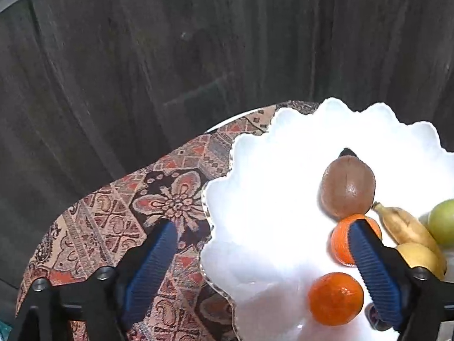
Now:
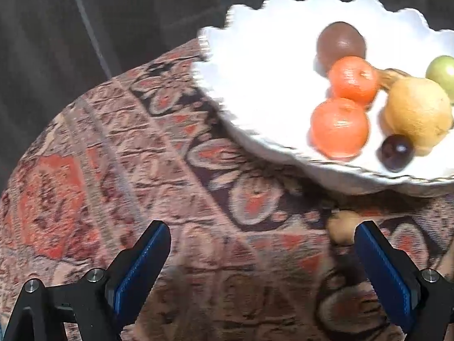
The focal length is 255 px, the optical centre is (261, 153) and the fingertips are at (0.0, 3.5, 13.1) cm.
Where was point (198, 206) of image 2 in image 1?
out of view
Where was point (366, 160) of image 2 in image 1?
[359, 322]
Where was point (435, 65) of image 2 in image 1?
[439, 210]
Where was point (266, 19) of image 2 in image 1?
[272, 146]
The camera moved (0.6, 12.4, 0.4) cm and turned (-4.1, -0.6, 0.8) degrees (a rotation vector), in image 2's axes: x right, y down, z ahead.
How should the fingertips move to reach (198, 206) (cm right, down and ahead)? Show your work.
Same point in image 1: out of view, so can't triangulate
Estimated depth ~ 17.4 cm
Right of the camera ~ -4.5 cm
Down from the camera ~ 3.7 cm
Offset = (right, down, depth) - fingertips = (-4.5, 3.7, 17.4) - (0.0, 3.5, 13.1) = (-4.5, 0.2, 4.3) cm
Between the fingers? no
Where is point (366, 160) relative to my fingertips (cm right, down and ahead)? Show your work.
Same point in image 1: (359, 322)
Lens distortion: too large to triangulate
Estimated depth ~ 18.1 cm
Right of the camera ~ 7.9 cm
Down from the camera ~ 0.6 cm
Offset = (right, down, depth) - fingertips = (7.9, 0.6, 18.1) - (0.0, 3.5, 13.1) = (7.9, -2.9, 5.0) cm
Between the fingers? no
